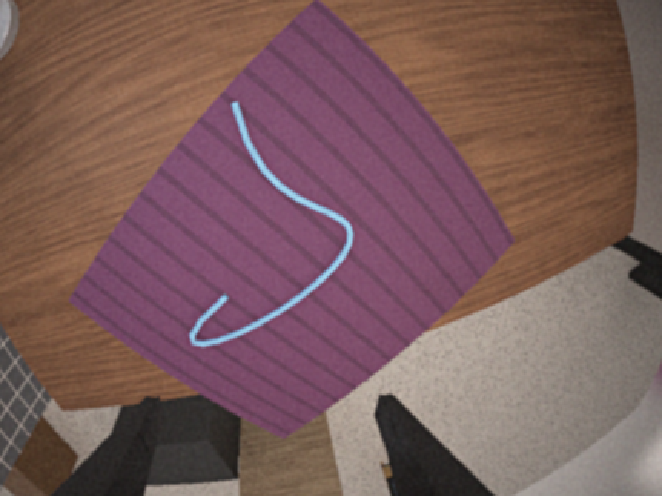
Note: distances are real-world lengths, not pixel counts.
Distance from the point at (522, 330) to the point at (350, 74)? 203 centimeters or so.
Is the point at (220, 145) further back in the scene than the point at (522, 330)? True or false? false
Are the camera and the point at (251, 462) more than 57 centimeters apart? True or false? true
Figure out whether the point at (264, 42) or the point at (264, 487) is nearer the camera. The point at (264, 42) is closest.
